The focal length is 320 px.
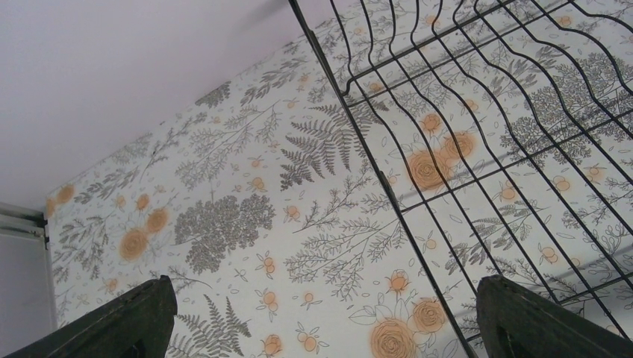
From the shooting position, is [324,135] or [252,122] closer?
[324,135]

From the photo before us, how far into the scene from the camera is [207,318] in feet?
1.126

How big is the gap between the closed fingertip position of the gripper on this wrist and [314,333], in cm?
24.5

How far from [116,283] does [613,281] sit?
1.657 feet

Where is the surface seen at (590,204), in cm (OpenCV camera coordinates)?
(24.6, 2.4, 28.8)

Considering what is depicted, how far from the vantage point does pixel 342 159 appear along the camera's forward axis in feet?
1.208

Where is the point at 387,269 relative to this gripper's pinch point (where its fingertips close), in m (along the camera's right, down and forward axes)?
(0.066, 0.055, 0.219)

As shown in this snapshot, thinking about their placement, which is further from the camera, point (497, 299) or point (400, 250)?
point (400, 250)

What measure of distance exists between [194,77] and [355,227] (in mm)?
291

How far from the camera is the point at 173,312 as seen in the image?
97 millimetres

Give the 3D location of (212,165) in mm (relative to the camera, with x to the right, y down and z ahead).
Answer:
(-135, -16, 413)

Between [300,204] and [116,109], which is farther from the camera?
[116,109]

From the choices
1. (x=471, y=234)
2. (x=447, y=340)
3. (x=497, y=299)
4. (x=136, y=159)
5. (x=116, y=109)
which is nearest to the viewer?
(x=497, y=299)

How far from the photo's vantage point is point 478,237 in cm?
30.2

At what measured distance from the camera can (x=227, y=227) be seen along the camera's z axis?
0.376 meters

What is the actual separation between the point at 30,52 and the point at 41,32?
27mm

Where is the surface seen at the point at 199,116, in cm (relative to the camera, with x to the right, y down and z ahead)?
(-16.4, -8.5, 44.8)

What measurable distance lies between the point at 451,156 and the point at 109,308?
1.078 feet

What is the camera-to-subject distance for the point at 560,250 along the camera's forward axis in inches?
11.02

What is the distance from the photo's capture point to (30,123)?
0.376m

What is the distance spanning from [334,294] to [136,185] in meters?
0.304

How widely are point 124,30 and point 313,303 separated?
0.348 m

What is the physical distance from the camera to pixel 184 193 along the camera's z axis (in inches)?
16.11

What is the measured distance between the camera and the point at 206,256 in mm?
369

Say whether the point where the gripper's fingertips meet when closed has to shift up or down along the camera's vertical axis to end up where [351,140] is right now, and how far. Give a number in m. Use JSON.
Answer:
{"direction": "up", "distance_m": 0.078}

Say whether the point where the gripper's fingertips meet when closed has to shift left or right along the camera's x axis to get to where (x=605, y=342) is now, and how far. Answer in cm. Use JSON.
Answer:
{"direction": "right", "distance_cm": 4.9}

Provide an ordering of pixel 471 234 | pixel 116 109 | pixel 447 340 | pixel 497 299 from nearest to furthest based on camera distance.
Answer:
pixel 497 299
pixel 447 340
pixel 471 234
pixel 116 109
